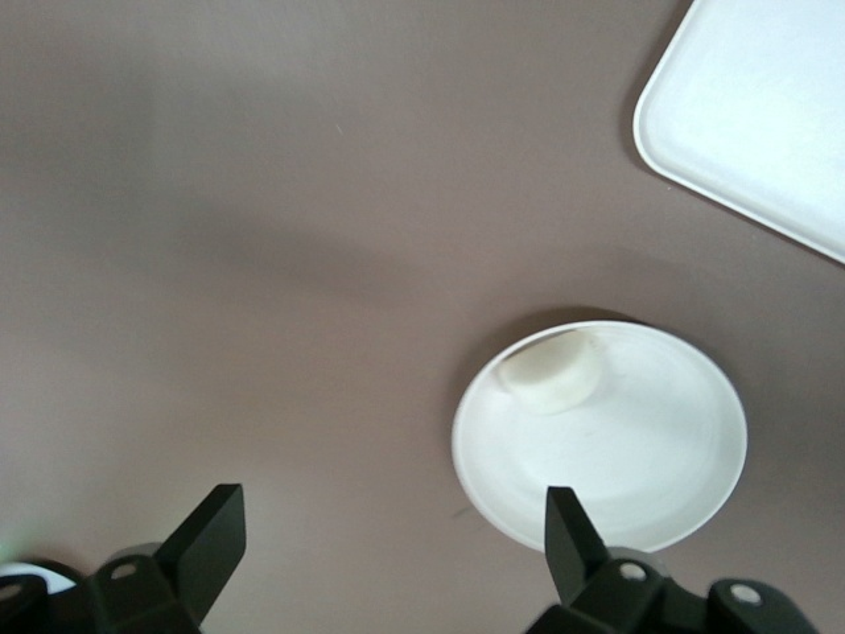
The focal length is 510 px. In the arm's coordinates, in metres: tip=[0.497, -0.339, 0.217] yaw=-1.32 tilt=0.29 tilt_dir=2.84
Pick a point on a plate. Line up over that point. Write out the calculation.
Plate: at (647, 449)
Spot straight below the gripper: (459, 308)
Offset right in the image ≈ 0.142 m
Offset up in the image ≈ -0.104 m
Image right, in the arm's axes = (cos(yaw), sin(yaw)) = (cos(-1.32), sin(-1.32)) = (0.248, -0.969)
Image up, in the arm's axes = (-sin(yaw), cos(yaw)) = (0.969, 0.248)
Move = offset right × image right + offset up × image up = 0.142 × (0.248, -0.969) + (-0.104) × (0.969, 0.248) = (-0.066, -0.163) m
Goal = tip + move = (0.497, -0.339) + (-0.066, -0.163) = (0.431, -0.502) m
Distance to move = √((-0.066)² + (-0.163)²) = 0.176 m
Lined up already (within 0.02 m)? 0.176 ≥ 0.02, so no
